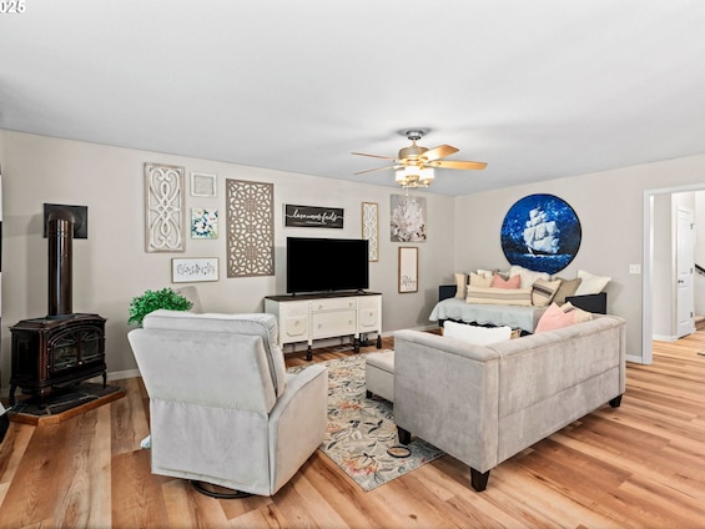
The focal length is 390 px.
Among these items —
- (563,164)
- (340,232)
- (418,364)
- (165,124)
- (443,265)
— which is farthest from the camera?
(443,265)

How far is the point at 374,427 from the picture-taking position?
9.56 feet

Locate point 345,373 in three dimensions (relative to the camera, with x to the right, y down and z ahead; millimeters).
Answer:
(-76, 1191, 4241)

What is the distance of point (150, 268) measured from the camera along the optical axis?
435cm

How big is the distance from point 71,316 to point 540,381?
3784 millimetres

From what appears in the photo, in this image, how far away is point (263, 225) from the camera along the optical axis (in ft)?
16.6

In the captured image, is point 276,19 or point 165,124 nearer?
point 276,19

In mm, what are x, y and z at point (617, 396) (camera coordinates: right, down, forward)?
(2210, 1098, 3149)

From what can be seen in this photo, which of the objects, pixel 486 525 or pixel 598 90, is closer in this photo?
pixel 486 525

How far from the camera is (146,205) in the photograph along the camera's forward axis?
431 centimetres

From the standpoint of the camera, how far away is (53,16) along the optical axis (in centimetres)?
193

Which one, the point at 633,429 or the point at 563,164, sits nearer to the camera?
the point at 633,429

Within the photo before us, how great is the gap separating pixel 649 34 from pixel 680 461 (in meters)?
2.52

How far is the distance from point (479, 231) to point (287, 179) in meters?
3.42

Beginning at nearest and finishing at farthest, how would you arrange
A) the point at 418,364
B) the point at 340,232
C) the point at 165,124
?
1. the point at 418,364
2. the point at 165,124
3. the point at 340,232

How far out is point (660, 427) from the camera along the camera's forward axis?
284 centimetres

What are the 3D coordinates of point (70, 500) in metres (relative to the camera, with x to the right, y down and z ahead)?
(-1.48, 1.25, 2.11)

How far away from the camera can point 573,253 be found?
536 centimetres

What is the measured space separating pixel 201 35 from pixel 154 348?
5.41 ft

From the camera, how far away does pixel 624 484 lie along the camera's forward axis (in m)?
2.14

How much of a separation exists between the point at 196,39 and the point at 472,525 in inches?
112

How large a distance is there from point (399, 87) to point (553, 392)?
2233 mm

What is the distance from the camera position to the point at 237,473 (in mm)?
2068
